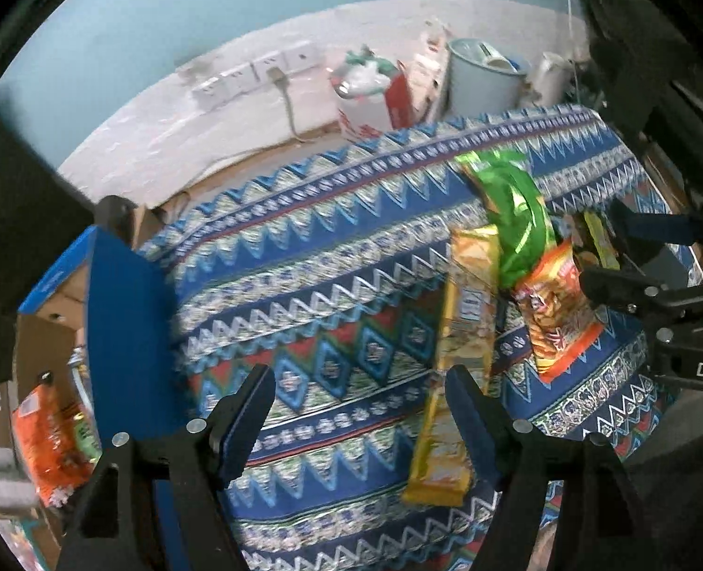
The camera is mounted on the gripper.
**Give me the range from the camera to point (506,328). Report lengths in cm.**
21.7 centimeters

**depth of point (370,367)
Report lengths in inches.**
8.5 inches

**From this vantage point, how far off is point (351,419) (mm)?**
199 millimeters

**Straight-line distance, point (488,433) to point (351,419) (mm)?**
150 millimeters

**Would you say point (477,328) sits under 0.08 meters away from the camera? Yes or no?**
no

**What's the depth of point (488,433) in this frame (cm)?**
6.7 centimeters

